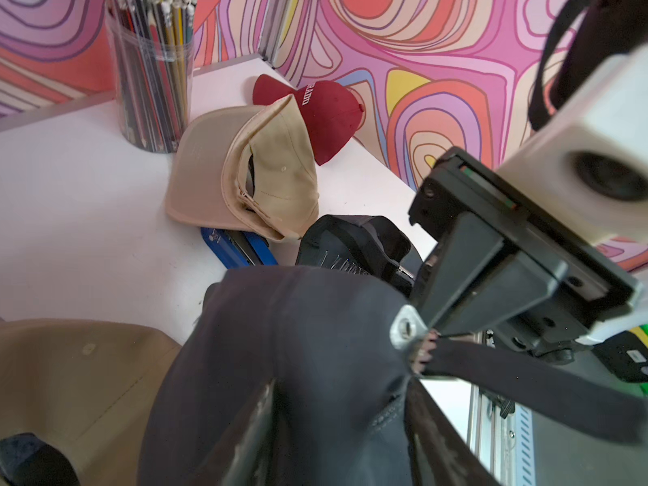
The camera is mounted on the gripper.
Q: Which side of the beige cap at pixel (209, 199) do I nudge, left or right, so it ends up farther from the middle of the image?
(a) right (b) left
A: a
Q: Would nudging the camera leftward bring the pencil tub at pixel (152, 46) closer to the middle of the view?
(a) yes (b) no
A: a
